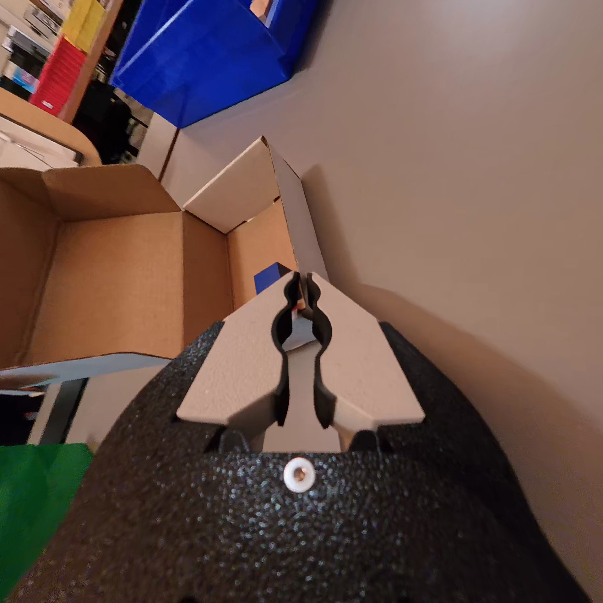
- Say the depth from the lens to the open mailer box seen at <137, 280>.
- 203 millimetres.
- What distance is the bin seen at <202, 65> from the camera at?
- 302 millimetres.
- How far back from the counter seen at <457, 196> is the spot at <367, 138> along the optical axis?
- 51 millimetres.
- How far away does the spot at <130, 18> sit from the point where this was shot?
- 1426 millimetres.
